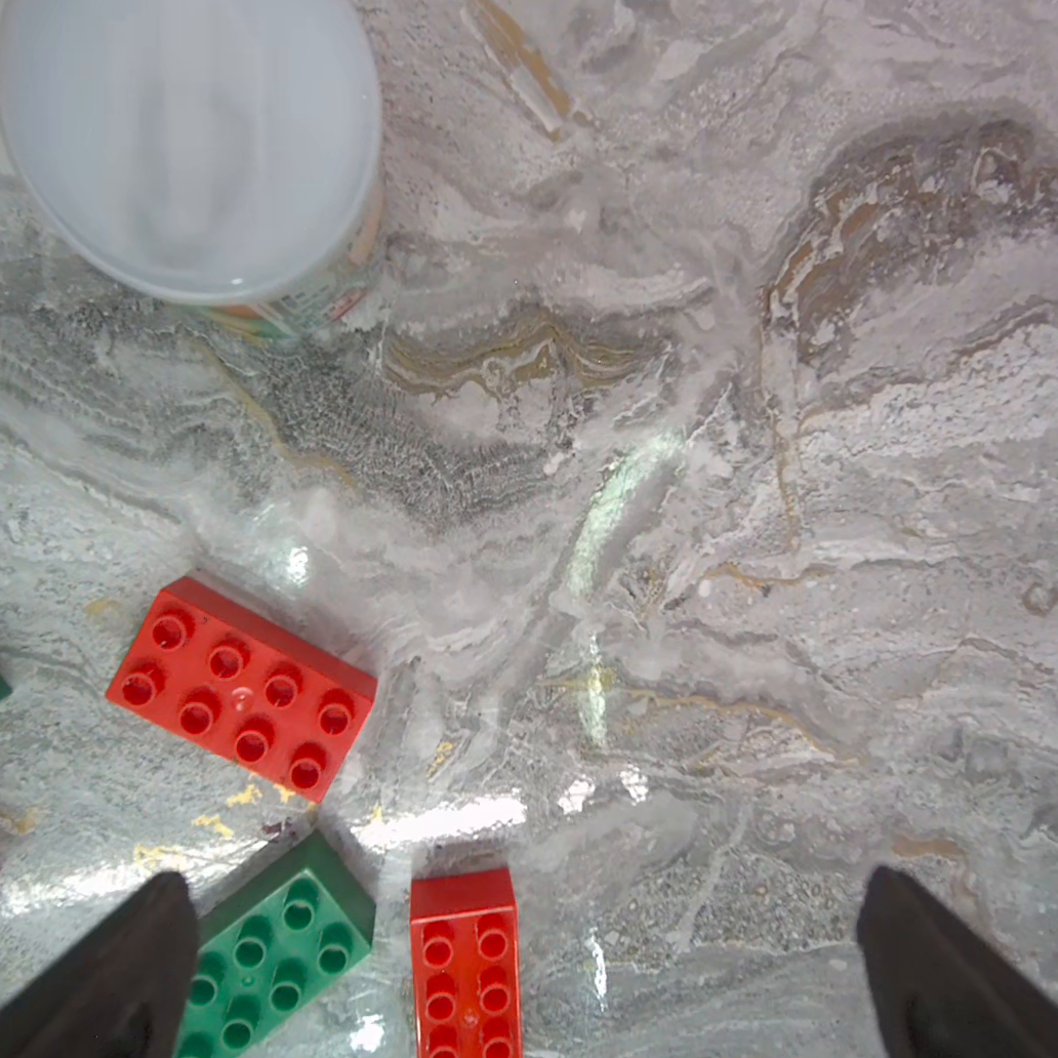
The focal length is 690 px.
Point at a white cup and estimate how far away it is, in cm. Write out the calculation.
Pixel: (185, 98)
Edge pixels: (0, 127), (383, 127)
Size in the image = 383 - 0 = 383 px
Actual size ~ 6.7 cm
Depth = focal length * actual size / size in the image = 690 * 6.7 / 383 = 12.1 cm
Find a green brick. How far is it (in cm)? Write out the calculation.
Pixel: (272, 954)
Edge pixels: (211, 912), (292, 1014)
Size in the image = sqrt((292 - 211)**2 + (1014 - 912)**2) = 130 px
Actual size ~ 3.5 cm
Depth = focal length * actual size / size in the image = 690 * 3.5 / 130 = 18.6 cm
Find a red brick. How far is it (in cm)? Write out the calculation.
Pixel: (241, 688)
Edge pixels: (137, 633), (353, 744)
Size in the image = sqrt((353 - 137)**2 + (744 - 633)**2) = 243 px
Actual size ~ 6.4 cm
Depth = focal length * actual size / size in the image = 690 * 6.4 / 243 = 18.2 cm
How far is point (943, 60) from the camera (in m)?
0.222
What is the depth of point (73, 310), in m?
0.192
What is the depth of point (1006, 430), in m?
0.237
